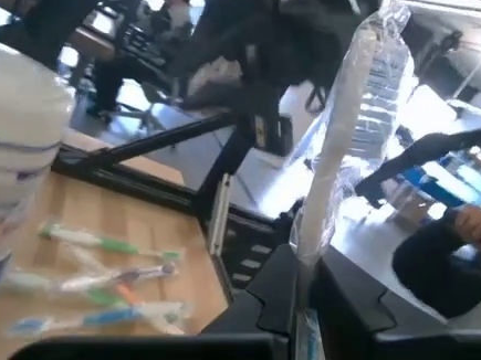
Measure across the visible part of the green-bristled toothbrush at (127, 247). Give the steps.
Physical size ≈ 18.7 cm
Edge pixels: (41, 227), (179, 259)
Size in the image = √((179 − 41)² + (259 − 227)²) = 142 px
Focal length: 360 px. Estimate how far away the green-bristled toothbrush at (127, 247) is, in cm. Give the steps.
Distance from the camera = focal length × physical size ÷ size in the image = 360 × 18.7 ÷ 142 = 47.4 cm
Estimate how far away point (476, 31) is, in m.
4.234
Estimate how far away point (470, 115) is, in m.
5.063
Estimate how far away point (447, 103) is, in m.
5.058
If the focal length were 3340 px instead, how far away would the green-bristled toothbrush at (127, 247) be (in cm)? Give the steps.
Distance from the camera = focal length × physical size ÷ size in the image = 3340 × 18.7 ÷ 142 = 439.8 cm
